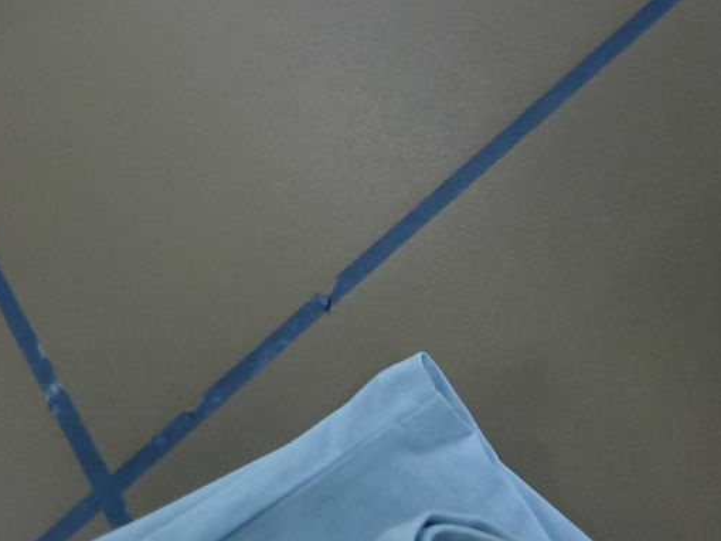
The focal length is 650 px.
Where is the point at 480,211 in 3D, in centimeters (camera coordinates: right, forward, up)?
(5.4, 29.4, 2.7)

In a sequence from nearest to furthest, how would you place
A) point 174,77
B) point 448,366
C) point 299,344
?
point 448,366, point 299,344, point 174,77

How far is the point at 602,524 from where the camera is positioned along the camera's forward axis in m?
0.234

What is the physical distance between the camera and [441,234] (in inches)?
11.58

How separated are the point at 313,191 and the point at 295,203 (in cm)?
1.1

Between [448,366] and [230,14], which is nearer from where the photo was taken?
[448,366]

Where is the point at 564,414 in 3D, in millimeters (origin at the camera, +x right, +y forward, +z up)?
(78, 252, -55)

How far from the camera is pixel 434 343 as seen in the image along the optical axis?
275mm

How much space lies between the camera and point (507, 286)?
0.277 m

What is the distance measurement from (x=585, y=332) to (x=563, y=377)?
0.021m

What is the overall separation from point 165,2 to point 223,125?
0.379 ft

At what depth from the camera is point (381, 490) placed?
0.836 ft

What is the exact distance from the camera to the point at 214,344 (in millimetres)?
305

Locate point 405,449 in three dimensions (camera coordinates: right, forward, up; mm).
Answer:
(18, 257, -70)

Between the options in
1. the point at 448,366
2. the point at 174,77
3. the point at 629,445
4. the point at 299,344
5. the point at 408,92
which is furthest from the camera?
the point at 174,77

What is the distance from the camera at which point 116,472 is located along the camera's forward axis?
0.294 m

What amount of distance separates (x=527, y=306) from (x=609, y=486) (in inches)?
2.92

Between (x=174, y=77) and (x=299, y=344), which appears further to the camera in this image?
(x=174, y=77)

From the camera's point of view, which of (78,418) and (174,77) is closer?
(78,418)

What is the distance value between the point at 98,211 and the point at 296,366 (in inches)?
6.01

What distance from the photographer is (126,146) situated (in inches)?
14.58

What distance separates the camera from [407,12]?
351 millimetres

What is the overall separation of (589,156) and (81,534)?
0.908 ft
